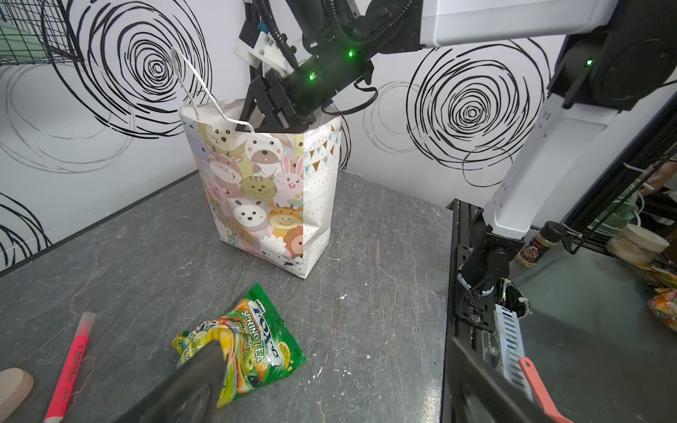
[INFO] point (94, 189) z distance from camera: 507mm
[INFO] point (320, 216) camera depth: 400mm
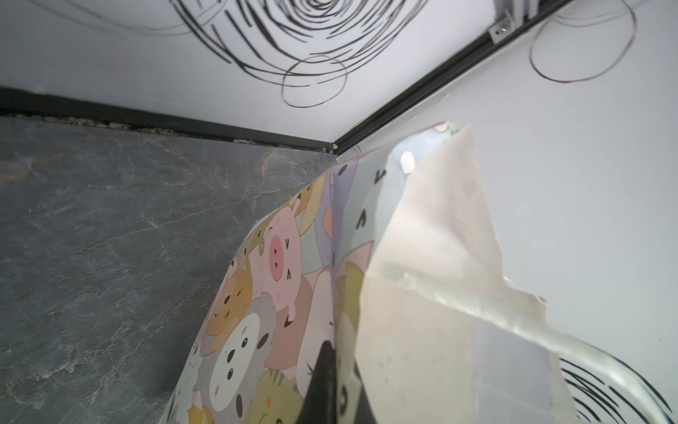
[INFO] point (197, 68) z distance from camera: 304mm
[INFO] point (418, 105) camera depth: 533mm
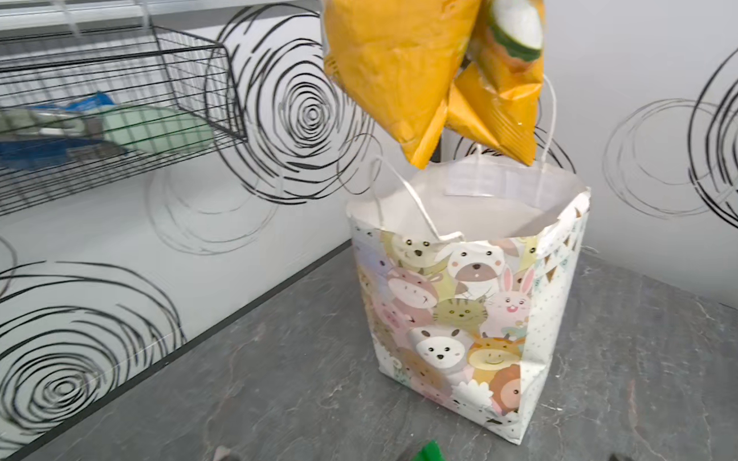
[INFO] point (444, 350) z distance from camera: 395mm
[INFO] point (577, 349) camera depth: 513mm
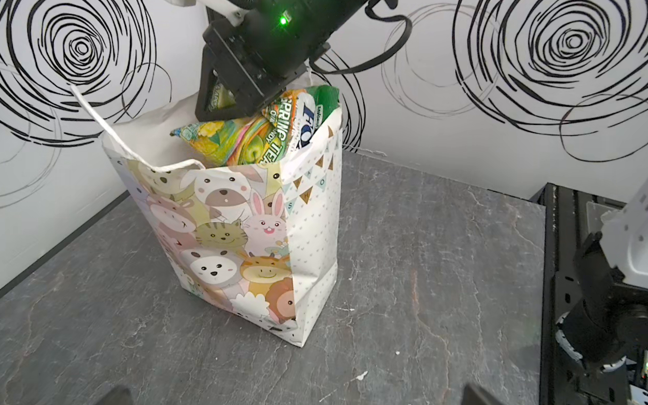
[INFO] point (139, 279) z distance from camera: 513mm
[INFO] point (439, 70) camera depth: 644mm
